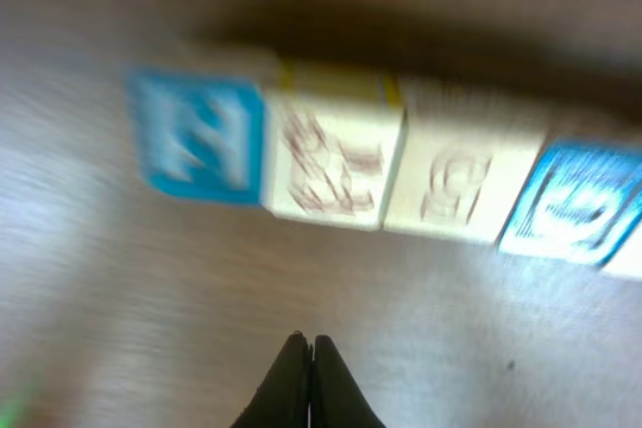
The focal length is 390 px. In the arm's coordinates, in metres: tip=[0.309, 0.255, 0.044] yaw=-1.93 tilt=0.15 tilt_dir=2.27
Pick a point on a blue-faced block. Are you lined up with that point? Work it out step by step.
Blue-faced block: pixel (595, 186)
Spot straight below the gripper: (319, 235)
Offset right in the image ~ 0.063 m
Offset up in the image ~ 0.041 m
Image right, in the arm's axes = (cos(yaw), sin(yaw)) = (cos(-1.93), sin(-1.93)) = (-0.352, -0.936)
Image up, in the arm's axes = (-sin(yaw), cos(yaw)) = (0.936, -0.352)
Move = offset right * image right + offset up * image up = 0.063 * (-0.352, -0.936) + 0.041 * (0.936, -0.352) = (0.016, -0.073) m
Target = tip + move = (0.309, 0.255) + (0.016, -0.073) = (0.325, 0.182) m
Length of the move = sqrt(0.016**2 + (-0.073)**2) = 0.075 m
Lined up (within 0.02 m)? 0.075 >= 0.02, so no
